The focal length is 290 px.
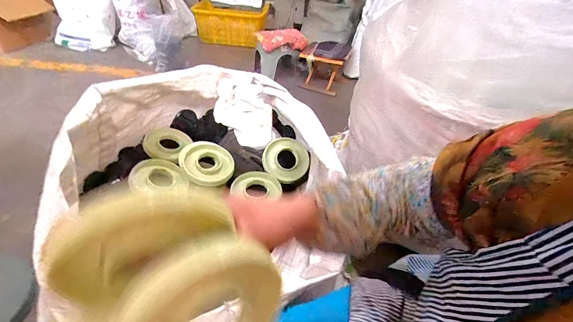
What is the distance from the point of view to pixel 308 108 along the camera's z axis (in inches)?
33.14

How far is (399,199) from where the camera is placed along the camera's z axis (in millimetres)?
357

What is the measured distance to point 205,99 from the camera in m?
0.85

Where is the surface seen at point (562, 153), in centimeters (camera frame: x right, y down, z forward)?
(18.3, -0.5, 19.0)

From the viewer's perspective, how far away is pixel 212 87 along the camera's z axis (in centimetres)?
84.7

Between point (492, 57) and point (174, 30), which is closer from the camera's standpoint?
point (492, 57)

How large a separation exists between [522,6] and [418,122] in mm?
260

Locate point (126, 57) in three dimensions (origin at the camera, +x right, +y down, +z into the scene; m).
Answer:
(-1.372, -0.886, 2.465)

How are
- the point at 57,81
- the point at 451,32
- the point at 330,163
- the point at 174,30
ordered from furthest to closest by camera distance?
the point at 174,30 > the point at 57,81 > the point at 330,163 > the point at 451,32

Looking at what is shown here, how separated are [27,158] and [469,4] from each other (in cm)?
183.3

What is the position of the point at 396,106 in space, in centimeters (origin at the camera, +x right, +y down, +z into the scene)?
(25.5, -12.7, 66.6)

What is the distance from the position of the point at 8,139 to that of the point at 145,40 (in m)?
1.37

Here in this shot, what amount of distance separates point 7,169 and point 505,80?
193.5 cm

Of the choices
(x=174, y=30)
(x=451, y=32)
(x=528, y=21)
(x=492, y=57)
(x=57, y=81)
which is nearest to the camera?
(x=528, y=21)

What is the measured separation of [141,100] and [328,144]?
1.594 feet

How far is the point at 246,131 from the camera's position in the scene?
861 mm

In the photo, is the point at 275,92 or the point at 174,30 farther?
the point at 174,30

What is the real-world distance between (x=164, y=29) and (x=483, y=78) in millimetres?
2222

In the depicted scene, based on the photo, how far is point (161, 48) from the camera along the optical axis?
2.29m

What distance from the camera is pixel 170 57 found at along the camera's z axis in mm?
2362

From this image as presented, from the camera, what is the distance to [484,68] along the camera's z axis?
48.9cm

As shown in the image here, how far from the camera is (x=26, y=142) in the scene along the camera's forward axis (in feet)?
4.52

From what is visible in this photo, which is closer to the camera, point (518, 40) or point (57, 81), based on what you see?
point (518, 40)
